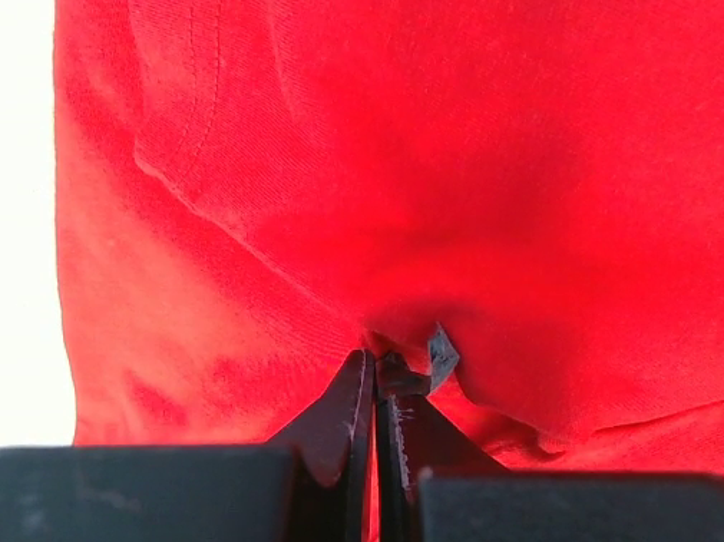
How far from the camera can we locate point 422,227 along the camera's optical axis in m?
0.130

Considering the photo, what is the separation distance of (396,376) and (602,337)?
0.151ft

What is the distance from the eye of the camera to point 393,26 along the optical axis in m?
0.114

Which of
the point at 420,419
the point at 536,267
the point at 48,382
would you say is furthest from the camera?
the point at 48,382

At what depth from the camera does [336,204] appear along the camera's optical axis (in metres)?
0.134

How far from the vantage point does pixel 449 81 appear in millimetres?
115

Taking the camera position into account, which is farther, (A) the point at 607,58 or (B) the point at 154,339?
(B) the point at 154,339

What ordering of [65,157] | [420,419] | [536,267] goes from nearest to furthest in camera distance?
[420,419], [536,267], [65,157]

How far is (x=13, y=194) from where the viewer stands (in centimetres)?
20.0

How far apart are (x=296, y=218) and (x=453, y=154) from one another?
4.2 centimetres

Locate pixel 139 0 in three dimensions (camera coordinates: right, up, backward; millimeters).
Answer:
(-52, 63, -136)

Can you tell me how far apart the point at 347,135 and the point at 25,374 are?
20.7 cm

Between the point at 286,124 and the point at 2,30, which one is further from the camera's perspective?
the point at 2,30

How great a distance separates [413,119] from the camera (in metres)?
0.121

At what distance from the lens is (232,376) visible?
7.17 inches

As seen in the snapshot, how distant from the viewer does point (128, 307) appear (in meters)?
0.188

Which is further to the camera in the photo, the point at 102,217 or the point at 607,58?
the point at 102,217

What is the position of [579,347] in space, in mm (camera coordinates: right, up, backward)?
(49, -17, -123)

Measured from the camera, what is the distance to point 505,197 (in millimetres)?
120

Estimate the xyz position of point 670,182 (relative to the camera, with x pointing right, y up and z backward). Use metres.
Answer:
(0.060, 0.017, -0.107)

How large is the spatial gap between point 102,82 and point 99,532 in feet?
0.478

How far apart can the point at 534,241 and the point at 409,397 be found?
44 mm

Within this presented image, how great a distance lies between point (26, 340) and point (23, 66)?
11.9 centimetres
